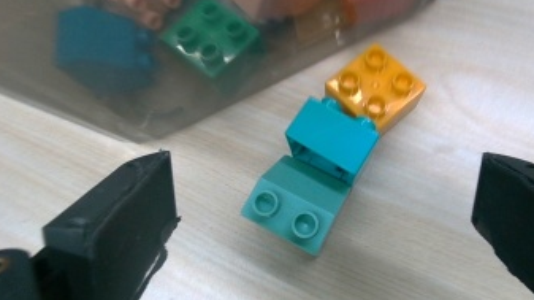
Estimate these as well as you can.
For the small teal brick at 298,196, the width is 3.2cm.
